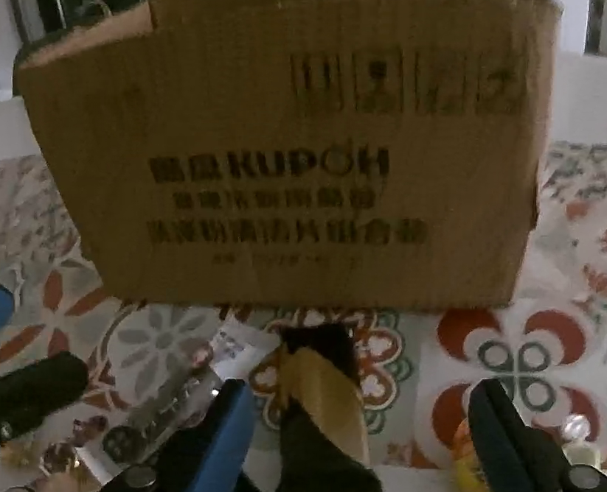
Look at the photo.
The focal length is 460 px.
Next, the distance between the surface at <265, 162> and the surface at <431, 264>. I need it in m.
0.084 m

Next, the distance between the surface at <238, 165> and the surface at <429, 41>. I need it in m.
0.088 m

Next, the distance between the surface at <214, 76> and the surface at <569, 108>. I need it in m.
0.383 m

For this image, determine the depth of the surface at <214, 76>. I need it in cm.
15.6 cm

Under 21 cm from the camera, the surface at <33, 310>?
no

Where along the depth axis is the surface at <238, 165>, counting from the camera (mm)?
180 mm

